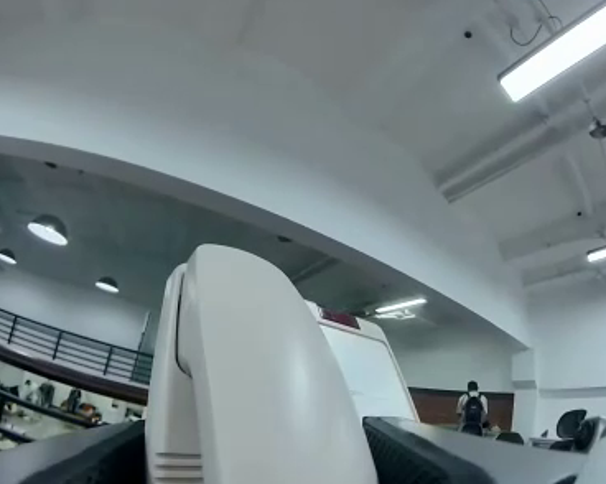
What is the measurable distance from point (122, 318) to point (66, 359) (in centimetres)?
177.8

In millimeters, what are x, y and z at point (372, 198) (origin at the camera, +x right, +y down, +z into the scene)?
(599, -381, 2187)

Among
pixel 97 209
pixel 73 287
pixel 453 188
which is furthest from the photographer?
pixel 73 287

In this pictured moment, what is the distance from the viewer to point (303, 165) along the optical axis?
192.3cm

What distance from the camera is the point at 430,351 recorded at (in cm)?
507.0

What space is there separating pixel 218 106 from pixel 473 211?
10.561ft

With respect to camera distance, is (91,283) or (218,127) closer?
(218,127)

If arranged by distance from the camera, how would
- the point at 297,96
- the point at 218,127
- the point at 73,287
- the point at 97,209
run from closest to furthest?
the point at 218,127 → the point at 297,96 → the point at 97,209 → the point at 73,287

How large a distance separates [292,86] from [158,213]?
3.092m

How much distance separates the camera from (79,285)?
4.636 metres

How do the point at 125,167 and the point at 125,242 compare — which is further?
the point at 125,242

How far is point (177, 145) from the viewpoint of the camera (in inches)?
57.69

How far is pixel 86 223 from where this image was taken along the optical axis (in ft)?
13.779

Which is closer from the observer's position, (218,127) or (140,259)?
(218,127)

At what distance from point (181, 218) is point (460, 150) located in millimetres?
4094

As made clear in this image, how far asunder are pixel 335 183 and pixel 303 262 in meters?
3.231

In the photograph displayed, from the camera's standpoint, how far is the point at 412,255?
2.162 metres

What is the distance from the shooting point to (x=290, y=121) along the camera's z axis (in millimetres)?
2078

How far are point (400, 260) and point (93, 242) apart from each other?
665.8 centimetres

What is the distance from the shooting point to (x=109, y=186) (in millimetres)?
3380

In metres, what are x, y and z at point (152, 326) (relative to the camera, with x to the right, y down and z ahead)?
(-3.809, 2.050, 5.286)

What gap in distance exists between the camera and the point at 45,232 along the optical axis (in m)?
2.041

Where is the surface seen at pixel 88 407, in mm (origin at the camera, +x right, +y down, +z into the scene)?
(-6062, 4485, 4366)
